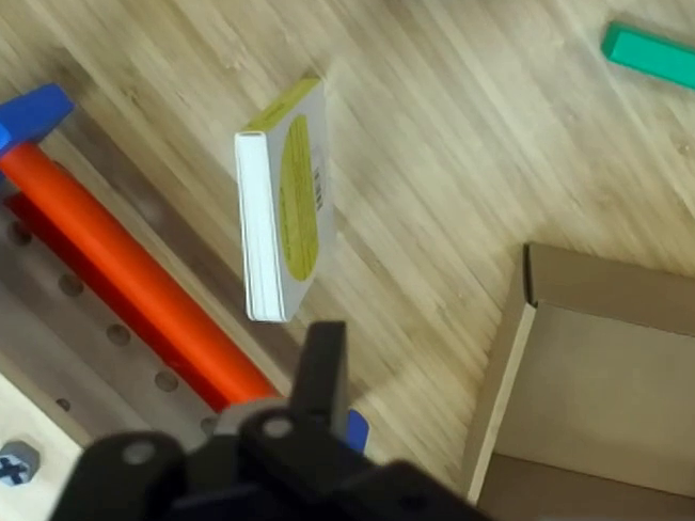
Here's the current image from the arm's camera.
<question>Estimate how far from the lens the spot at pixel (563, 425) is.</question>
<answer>0.463 meters</answer>
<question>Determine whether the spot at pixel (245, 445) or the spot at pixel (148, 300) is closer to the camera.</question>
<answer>the spot at pixel (245, 445)</answer>
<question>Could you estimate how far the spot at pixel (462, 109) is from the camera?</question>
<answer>0.394 meters</answer>
